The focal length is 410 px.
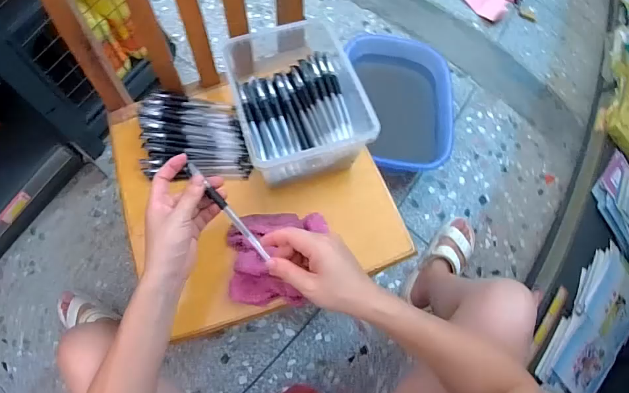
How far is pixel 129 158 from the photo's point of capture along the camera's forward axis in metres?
0.55

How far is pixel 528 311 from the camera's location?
1.413 feet

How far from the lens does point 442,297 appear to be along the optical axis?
0.63m

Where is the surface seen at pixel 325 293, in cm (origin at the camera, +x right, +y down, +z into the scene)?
(1.3, 9.5, 39.4)

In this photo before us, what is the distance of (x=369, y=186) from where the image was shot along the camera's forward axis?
0.57 meters

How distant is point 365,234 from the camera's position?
54.7cm

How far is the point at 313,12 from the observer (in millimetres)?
1117

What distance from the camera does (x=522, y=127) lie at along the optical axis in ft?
3.47

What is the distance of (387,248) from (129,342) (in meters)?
0.34

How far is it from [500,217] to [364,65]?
1.763 feet

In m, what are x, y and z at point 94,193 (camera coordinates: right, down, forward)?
(-0.540, -0.002, 0.900)

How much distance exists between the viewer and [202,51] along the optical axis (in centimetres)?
51.1

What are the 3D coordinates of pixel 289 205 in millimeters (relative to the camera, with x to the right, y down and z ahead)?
(-35, 12, 573)

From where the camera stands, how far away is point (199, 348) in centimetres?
83.3
